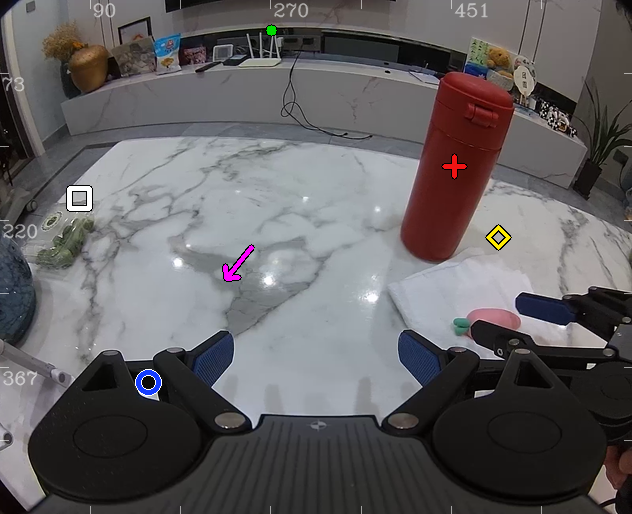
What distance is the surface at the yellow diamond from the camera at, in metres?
0.310 m
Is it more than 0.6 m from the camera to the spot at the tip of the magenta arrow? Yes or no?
no
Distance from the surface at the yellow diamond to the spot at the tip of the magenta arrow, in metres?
0.310 m
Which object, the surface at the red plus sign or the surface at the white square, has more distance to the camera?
the surface at the white square
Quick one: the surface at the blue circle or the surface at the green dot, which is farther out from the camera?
the surface at the green dot
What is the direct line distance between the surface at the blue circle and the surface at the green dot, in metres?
1.657 m
